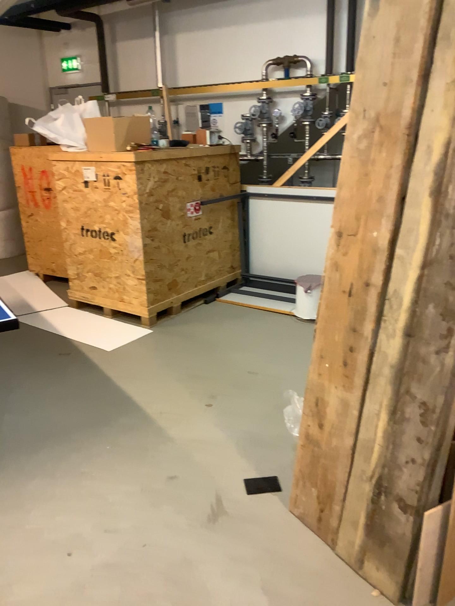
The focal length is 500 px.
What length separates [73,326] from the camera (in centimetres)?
411

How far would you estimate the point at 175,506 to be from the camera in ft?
7.00

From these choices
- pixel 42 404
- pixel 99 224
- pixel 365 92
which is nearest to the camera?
pixel 365 92

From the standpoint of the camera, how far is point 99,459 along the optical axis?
8.06ft

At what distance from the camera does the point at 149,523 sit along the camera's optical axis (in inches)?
80.6

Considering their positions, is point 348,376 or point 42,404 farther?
point 42,404

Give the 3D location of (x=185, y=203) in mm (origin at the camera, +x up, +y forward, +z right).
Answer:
(797, 4320, -358)

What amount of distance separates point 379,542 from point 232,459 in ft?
2.87

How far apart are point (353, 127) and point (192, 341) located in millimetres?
2392

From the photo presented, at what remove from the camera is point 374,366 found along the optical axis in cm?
169

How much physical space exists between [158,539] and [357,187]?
4.99 feet

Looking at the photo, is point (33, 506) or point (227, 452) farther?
point (227, 452)

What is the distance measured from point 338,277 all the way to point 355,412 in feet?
1.58

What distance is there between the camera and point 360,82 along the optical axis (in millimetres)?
1723

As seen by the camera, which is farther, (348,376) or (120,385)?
(120,385)

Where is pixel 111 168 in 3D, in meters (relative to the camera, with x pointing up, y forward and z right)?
(0.99, 3.88, -0.89)

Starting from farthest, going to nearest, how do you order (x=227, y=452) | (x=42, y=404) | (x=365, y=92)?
(x=42, y=404)
(x=227, y=452)
(x=365, y=92)

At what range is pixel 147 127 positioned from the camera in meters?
4.02

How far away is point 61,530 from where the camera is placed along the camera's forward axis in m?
2.03

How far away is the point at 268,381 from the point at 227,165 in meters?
2.35

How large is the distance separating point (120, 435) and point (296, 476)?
1031mm

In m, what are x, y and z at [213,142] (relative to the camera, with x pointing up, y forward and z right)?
(1.47, 4.79, -0.13)

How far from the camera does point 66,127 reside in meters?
4.06
